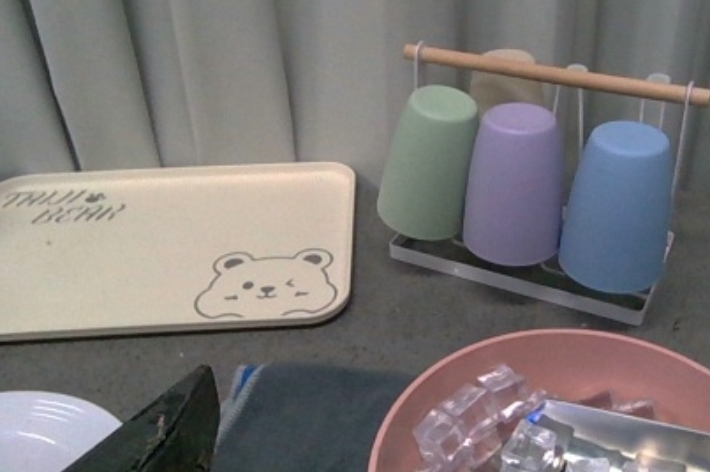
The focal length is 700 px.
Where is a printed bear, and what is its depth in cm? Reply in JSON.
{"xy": [266, 287], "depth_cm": 60.2}
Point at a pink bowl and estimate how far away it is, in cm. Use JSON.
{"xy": [571, 363], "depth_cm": 39.8}
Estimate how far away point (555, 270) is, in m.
0.576
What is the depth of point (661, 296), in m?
0.593
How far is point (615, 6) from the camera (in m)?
0.700
